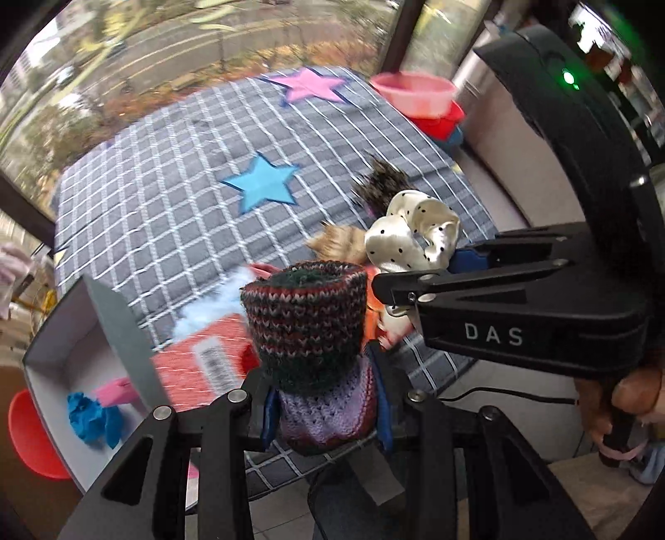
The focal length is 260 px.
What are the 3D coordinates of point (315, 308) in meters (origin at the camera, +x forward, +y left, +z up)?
(0.073, 0.003, -0.007)

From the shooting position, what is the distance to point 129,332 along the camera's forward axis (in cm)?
24.2

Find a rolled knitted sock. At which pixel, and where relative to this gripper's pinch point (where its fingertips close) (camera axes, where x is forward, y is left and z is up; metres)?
(310,328), offset (-0.057, 0.004, 0.022)

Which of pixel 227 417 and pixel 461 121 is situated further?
pixel 461 121

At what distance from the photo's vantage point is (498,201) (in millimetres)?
1198

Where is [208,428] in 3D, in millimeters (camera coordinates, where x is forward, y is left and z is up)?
(61, 35, -43)

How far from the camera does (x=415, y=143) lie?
44.9cm

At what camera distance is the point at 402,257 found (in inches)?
5.46

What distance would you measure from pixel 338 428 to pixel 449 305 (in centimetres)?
5.7

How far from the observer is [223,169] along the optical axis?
0.38 meters

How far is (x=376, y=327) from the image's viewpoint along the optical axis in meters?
0.27

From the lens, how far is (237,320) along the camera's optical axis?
168mm

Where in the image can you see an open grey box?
(75, 362)

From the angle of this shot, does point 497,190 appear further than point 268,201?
Yes

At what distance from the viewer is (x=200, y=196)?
0.36m

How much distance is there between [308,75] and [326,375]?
0.69m

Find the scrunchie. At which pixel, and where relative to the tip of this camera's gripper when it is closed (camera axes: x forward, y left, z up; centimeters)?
(410, 233), offset (0.5, -4.7, 6.3)

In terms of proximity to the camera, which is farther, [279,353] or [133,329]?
[133,329]

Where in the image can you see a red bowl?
(29, 436)

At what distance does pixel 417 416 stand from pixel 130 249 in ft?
1.39

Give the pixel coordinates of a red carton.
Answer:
(200, 366)

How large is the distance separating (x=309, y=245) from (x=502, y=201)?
1453 millimetres
